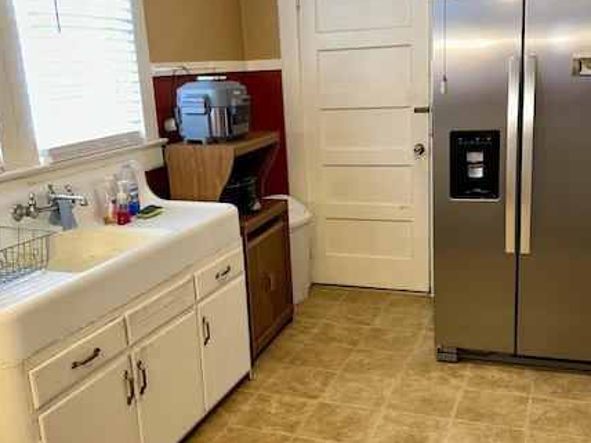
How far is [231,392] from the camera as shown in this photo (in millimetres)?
3028

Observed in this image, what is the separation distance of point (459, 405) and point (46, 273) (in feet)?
5.94

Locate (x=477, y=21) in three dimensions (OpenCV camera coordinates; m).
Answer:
(0.79, -0.86, 2.79)

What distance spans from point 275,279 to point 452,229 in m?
1.01

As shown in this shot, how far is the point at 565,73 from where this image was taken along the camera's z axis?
2.72 metres

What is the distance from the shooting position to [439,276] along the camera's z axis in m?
3.13

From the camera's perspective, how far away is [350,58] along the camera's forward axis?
4.02m

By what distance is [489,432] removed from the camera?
260 cm

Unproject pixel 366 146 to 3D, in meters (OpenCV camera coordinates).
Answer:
(0.45, -0.47, 4.11)

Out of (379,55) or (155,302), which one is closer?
(155,302)

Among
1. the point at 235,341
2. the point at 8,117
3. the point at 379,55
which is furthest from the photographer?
the point at 379,55

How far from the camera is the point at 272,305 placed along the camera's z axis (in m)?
3.51

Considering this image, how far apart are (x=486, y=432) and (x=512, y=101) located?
1.40 meters

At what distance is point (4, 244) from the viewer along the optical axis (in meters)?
2.32

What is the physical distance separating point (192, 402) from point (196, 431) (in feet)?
0.68

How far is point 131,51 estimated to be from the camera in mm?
3063

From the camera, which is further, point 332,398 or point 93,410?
point 332,398

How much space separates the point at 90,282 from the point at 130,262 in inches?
8.0

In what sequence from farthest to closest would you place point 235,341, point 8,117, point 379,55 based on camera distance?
1. point 379,55
2. point 235,341
3. point 8,117

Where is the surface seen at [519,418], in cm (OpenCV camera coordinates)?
(95, 83, 268)

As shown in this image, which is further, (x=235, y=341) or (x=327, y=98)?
(x=327, y=98)

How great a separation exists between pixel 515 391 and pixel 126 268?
1850 millimetres

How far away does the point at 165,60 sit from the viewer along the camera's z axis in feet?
10.9
